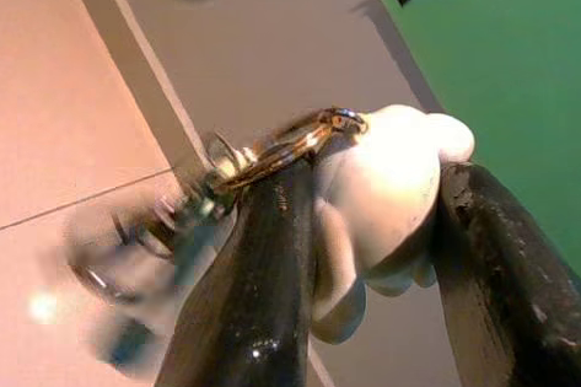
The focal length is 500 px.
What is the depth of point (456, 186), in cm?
8.2
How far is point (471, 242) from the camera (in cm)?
7.2
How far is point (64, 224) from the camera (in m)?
0.800
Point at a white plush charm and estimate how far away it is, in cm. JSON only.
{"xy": [376, 184], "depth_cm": 8.1}
